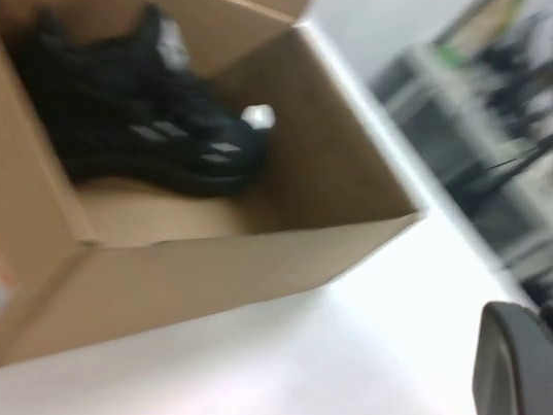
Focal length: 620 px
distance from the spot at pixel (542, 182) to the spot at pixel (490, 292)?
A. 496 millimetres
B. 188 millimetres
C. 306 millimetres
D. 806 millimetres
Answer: D
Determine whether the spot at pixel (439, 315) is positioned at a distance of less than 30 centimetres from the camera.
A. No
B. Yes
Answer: A
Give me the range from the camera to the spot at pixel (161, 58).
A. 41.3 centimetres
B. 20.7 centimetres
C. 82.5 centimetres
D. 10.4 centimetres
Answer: A
